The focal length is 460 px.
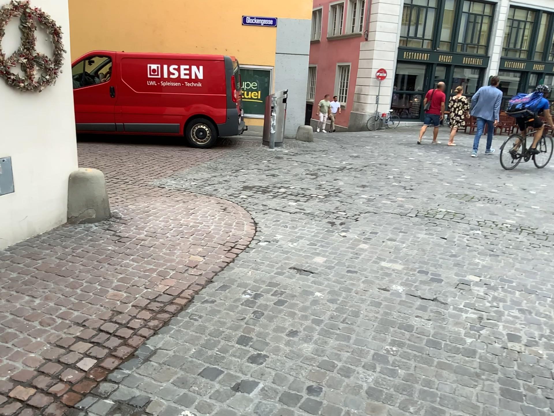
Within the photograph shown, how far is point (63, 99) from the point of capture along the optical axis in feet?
13.6

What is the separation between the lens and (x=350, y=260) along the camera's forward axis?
12.8 ft

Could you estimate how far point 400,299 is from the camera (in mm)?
3205

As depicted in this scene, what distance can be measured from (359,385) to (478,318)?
1132 millimetres

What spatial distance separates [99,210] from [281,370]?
2831 millimetres

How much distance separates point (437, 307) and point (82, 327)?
2265 mm

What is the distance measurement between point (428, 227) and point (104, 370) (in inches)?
141

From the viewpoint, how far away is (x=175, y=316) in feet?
9.65

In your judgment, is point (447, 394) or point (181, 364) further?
point (181, 364)

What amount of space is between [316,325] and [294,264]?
992 mm

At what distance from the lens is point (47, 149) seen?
404cm

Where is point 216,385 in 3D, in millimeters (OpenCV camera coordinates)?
(-276, 872, 2262)

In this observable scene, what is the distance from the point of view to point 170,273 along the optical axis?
139 inches

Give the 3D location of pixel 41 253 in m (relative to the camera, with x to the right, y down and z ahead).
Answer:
(-1.85, 0.36, 3.68)

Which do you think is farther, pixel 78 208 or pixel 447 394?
pixel 78 208

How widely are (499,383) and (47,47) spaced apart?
13.4ft

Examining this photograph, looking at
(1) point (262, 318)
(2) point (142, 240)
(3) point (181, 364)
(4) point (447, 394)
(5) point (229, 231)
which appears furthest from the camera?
(5) point (229, 231)

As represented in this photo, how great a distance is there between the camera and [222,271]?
12.0 ft

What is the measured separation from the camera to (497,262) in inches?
156

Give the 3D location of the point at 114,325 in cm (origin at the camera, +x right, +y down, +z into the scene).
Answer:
(-95, 70, 278)

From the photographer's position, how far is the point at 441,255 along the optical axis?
4.05m

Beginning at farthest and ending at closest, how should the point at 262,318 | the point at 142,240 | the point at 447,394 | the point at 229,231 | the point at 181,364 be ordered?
1. the point at 229,231
2. the point at 142,240
3. the point at 262,318
4. the point at 181,364
5. the point at 447,394
